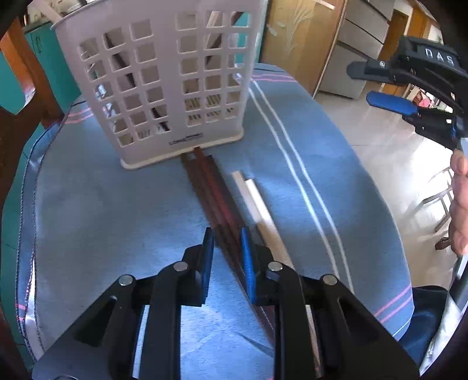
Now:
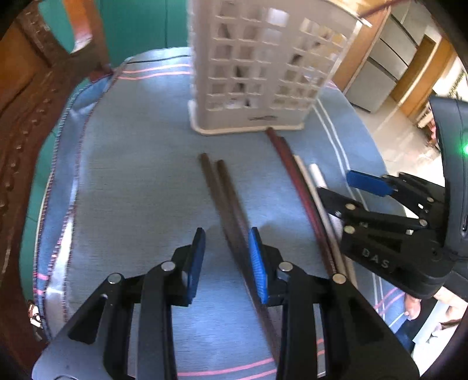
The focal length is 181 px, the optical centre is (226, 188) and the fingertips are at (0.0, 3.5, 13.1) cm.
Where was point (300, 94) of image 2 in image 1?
[218, 101]
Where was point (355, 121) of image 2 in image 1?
[314, 113]
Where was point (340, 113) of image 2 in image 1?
[294, 108]
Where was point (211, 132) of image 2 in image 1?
[136, 165]
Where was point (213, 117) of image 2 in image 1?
[131, 152]
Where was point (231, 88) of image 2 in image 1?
[132, 120]
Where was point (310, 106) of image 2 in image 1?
[241, 110]
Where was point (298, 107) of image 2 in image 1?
[223, 116]
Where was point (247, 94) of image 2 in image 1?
[152, 121]
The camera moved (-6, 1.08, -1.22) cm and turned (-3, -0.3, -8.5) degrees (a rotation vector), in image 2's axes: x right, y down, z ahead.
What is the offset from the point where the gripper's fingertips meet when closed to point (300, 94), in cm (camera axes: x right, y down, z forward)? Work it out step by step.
Match in image 1: (218, 101)
Lens distortion: too large to triangulate
Depth ≈ 13.1 cm
Right of the camera ≈ 6.4 cm
Down from the camera ≈ -8.1 cm
Offset = (right, down, depth) - fingertips = (6.4, -8.1, 13.1) - (0.0, 3.5, 13.1) = (6.4, -11.6, 0.0) cm
Between the fingers? no
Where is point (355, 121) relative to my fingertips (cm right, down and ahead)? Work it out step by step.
Match in image 1: (314, 113)
Lens distortion: too large to triangulate
Depth ≈ 19.3 cm
Right of the camera ≈ 18.1 cm
Down from the camera ≈ -9.4 cm
Offset = (right, down, depth) - fingertips = (18.1, -9.4, 19.3) - (0.0, 3.5, 13.1) = (18.1, -12.9, 6.2) cm
Between the fingers? no
